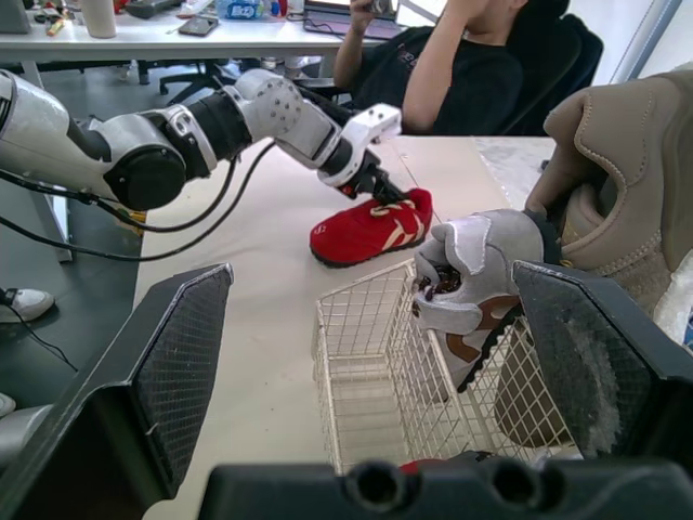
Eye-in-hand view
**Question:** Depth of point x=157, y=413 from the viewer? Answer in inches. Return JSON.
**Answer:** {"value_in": 2.5}

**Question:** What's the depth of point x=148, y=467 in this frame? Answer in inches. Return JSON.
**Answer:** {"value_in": 2.6}

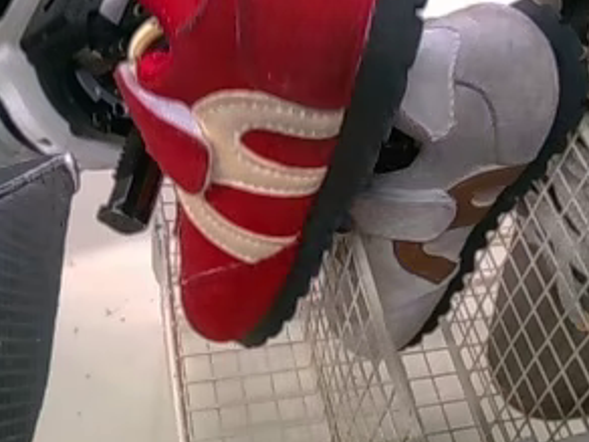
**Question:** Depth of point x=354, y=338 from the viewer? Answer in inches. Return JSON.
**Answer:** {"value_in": 11.2}

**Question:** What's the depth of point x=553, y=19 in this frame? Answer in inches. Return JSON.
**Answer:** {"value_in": 9.8}

